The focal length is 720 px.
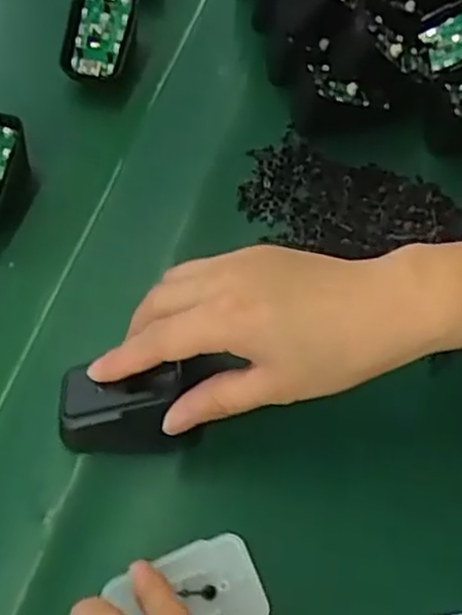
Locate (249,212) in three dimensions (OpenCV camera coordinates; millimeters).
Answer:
(12, -57, 438)

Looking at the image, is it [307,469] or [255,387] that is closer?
[255,387]

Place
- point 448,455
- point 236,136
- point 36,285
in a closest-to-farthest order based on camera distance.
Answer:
point 448,455, point 36,285, point 236,136

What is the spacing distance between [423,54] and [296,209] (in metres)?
0.141

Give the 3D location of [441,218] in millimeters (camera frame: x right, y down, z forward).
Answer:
(129, -54, 437)

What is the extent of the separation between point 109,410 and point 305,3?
0.908 ft

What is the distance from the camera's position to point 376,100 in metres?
0.466

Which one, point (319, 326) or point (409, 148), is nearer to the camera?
point (319, 326)

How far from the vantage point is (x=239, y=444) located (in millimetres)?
371

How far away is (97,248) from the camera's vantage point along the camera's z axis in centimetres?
43.7

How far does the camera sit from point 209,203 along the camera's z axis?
0.451 meters

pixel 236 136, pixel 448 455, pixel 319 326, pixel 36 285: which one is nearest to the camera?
pixel 319 326

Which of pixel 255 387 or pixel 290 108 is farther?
pixel 290 108

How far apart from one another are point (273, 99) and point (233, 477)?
25.9cm

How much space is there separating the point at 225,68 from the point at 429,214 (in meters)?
0.190

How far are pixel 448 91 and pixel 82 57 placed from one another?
0.238 meters

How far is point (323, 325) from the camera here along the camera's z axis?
292 millimetres

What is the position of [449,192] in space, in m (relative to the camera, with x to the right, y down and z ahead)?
(0.136, -0.072, 0.447)

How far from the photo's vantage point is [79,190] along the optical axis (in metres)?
0.460

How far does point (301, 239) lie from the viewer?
16.86 inches

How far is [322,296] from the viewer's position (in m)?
0.295

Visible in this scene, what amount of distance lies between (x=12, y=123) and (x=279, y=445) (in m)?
0.241

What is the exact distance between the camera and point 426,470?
36.5 cm
